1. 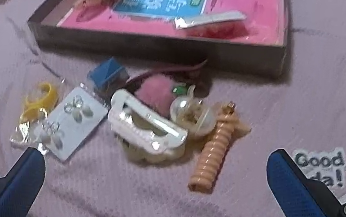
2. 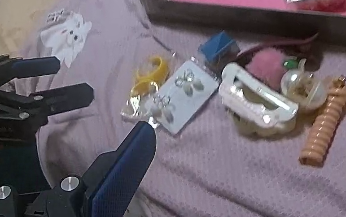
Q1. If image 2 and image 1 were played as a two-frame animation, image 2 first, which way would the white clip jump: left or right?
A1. left

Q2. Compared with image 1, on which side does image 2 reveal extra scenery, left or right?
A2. left

